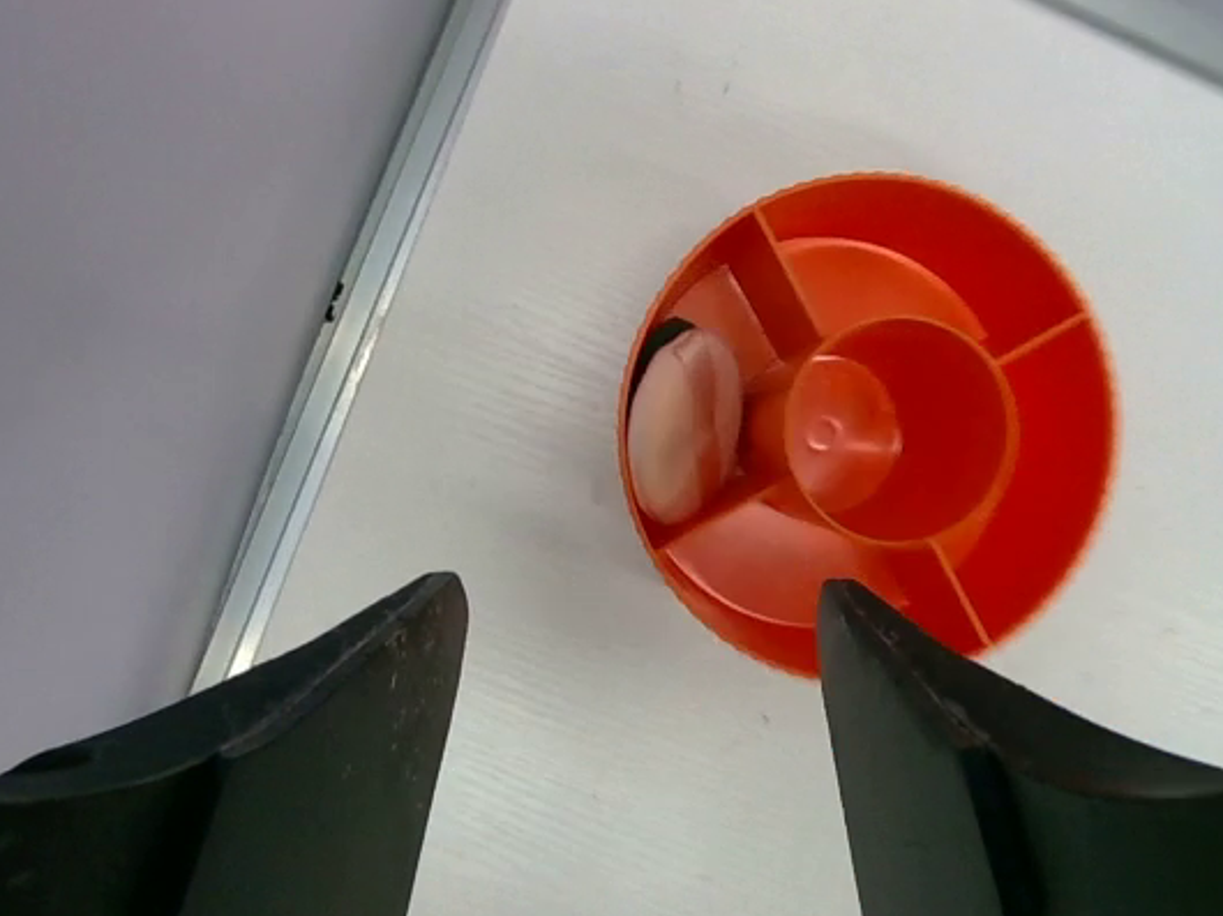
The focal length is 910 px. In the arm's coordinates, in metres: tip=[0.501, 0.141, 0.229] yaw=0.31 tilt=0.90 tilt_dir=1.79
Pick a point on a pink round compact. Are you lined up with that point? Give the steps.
Pink round compact: at (686, 425)
Where the gripper would land if lowered straight down: (602, 539)
Error right in the picture ≈ 0.022 m
Error up in the picture ≈ 0.037 m
Picture right, in the arm's axes = (cos(yaw), sin(yaw)) = (cos(0.31), sin(0.31)) = (0.952, 0.305)
Picture up, in the arm's axes = (-sin(yaw), cos(yaw)) = (-0.305, 0.952)
Move = error right * picture right + error up * picture up = 0.022 * (0.952, 0.305) + 0.037 * (-0.305, 0.952) = (0.010, 0.042) m
Goal = tip + move = (0.501, 0.141) + (0.010, 0.042) = (0.511, 0.183) m
Distance to move = sqrt(0.010^2 + 0.042^2) = 0.043 m
Lined up (within 0.02 m)? 0.043 >= 0.02, so no
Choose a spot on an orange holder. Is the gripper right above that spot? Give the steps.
Orange holder: at (1048, 441)
Where the gripper would land if lowered straight down: (602, 539)
Error right in the picture ≈ 0.138 m
Error up in the picture ≈ 0.035 m
Picture right, in the arm's axes = (cos(yaw), sin(yaw)) = (cos(0.31), sin(0.31)) = (0.952, 0.305)
Picture up, in the arm's axes = (-sin(yaw), cos(yaw)) = (-0.305, 0.952)
Move = error right * picture right + error up * picture up = 0.138 * (0.952, 0.305) + 0.035 * (-0.305, 0.952) = (0.121, 0.075) m
Goal = tip + move = (0.501, 0.141) + (0.121, 0.075) = (0.622, 0.216) m
Distance to move = sqrt(0.121^2 + 0.075^2) = 0.142 m
Lined up (within 0.02 m)? 0.142 >= 0.02, so no
